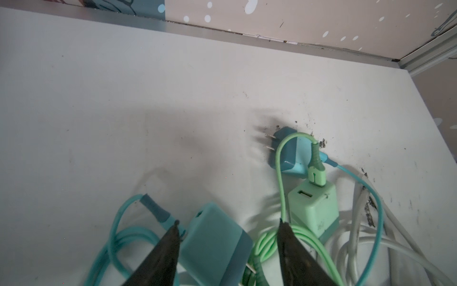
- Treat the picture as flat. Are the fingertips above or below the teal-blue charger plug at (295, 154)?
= below
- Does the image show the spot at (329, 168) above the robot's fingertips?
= yes
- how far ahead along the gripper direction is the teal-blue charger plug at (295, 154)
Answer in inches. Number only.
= 2.9
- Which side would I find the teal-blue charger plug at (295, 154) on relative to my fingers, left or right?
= right
